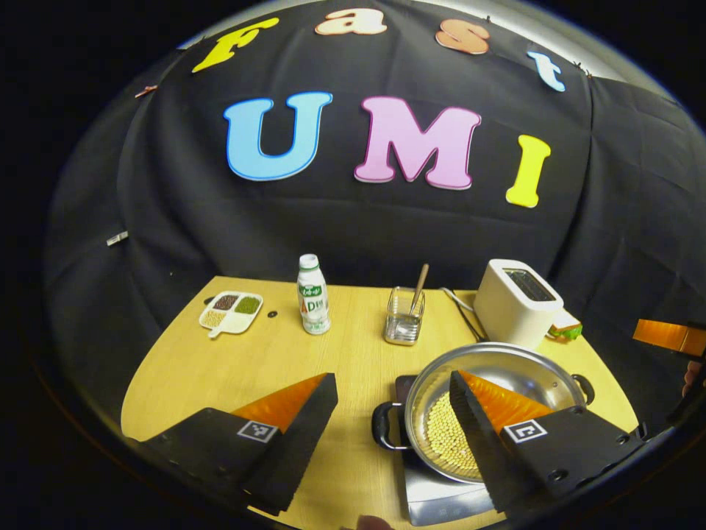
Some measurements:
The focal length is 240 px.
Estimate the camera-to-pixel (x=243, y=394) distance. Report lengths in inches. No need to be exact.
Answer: 14 inches
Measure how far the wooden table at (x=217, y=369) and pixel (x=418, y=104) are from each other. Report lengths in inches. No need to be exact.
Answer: 35 inches
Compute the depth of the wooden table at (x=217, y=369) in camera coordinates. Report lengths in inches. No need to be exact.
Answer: 16 inches
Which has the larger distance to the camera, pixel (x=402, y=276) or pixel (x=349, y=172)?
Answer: pixel (x=402, y=276)
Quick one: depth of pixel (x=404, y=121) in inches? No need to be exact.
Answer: 20 inches
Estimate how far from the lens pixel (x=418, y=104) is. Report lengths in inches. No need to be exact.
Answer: 19 inches
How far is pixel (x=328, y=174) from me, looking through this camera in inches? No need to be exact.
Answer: 24 inches
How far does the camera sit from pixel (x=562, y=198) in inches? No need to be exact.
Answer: 22 inches
